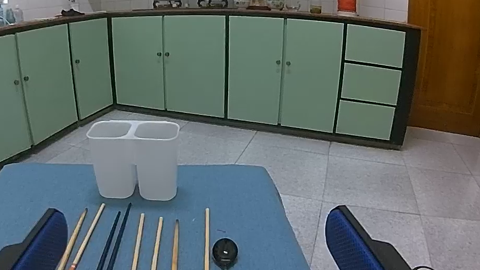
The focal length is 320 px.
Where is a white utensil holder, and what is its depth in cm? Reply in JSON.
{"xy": [131, 152], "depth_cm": 51.5}
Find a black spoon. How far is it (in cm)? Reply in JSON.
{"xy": [223, 250], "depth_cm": 40.8}
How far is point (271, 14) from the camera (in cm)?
183.2
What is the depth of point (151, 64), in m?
2.306
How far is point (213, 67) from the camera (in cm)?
211.1
